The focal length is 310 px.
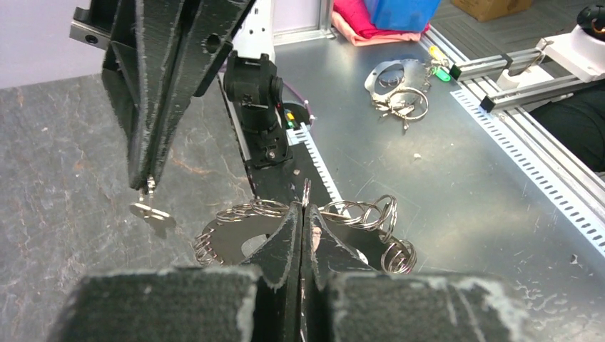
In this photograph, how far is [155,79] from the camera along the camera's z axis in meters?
0.142

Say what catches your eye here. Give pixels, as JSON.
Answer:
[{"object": "tiny key", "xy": [153, 216]}]

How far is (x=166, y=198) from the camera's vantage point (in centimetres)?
48.7

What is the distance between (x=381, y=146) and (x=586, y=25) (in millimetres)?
532

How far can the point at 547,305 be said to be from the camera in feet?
1.352

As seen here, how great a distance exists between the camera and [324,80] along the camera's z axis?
2.235ft

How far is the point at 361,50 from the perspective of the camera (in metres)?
0.753

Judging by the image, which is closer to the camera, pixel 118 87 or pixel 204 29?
pixel 204 29

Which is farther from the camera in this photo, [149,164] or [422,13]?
[422,13]

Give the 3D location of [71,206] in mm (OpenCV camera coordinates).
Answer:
(-363, 53, 470)

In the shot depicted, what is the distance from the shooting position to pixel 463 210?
1.627ft

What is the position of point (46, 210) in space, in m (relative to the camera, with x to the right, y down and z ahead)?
(-0.397, 0.059, 0.464)

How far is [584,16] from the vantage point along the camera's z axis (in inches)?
25.54

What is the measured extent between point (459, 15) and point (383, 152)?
2640 millimetres

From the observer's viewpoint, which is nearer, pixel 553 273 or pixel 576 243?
pixel 553 273

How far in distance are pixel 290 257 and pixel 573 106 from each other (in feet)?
2.664

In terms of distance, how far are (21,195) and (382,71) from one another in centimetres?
70.4

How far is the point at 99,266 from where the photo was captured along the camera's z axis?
0.419m
